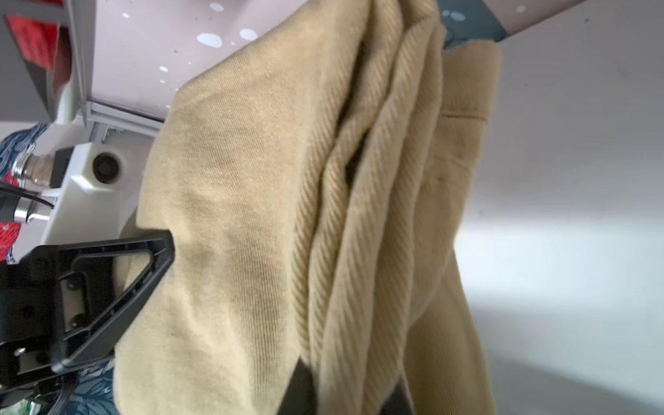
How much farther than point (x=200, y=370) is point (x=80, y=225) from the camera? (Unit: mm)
42 mm

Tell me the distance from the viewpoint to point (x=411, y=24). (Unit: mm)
84 mm

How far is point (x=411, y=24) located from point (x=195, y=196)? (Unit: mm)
128 mm

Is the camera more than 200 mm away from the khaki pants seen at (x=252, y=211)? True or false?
false

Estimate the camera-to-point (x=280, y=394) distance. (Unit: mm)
119 mm

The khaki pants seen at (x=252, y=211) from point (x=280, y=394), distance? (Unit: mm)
67 mm

